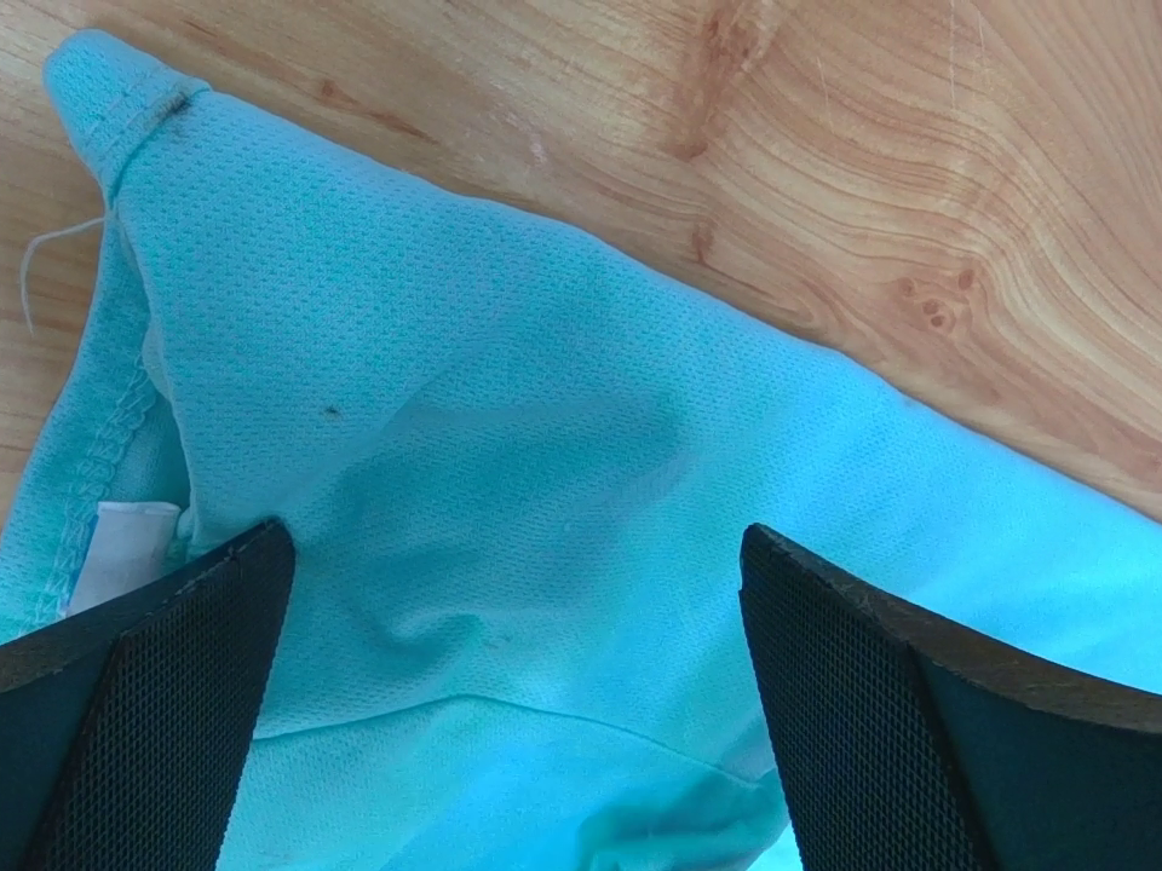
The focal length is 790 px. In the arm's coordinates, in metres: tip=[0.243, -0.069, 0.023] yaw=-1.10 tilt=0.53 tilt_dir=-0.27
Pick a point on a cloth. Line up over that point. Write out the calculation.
Cloth: at (389, 367)
Going straight down, the gripper lands at: (490, 509)
Error right in the image ≈ -0.020 m
Error up in the image ≈ 0.036 m
Image right, in the arm's axes = (cos(yaw), sin(yaw)) = (cos(-1.10), sin(-1.10)) = (0.454, -0.891)
Image up, in the arm's axes = (-sin(yaw), cos(yaw)) = (0.891, 0.454)
Move = error right · image right + error up · image up = -0.020 · (0.454, -0.891) + 0.036 · (0.891, 0.454) = (0.023, 0.034) m
New position = tip + move = (0.243, -0.069) + (0.023, 0.034) = (0.266, -0.035) m
Length of the move = √(0.023² + 0.034²) = 0.041 m
Lined up to begin with (within 0.02 m)? 0.041 ≥ 0.02, so no
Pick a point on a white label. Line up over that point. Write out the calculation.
White label: at (136, 524)
Going straight down, the gripper lands at: (490, 509)
Error right in the image ≈ -0.064 m
Error up in the image ≈ 0.013 m
Image right, in the arm's axes = (cos(yaw), sin(yaw)) = (cos(-1.10), sin(-1.10)) = (0.454, -0.891)
Image up, in the arm's axes = (-sin(yaw), cos(yaw)) = (0.891, 0.454)
Move = error right · image right + error up · image up = -0.064 · (0.454, -0.891) + 0.013 · (0.891, 0.454) = (-0.017, 0.063) m
New position = tip + move = (0.243, -0.069) + (-0.017, 0.063) = (0.226, -0.006) m
Length of the move = √((-0.017)² + 0.063²) = 0.065 m
Lined up to begin with (within 0.02 m)? 0.065 ≥ 0.02, so no
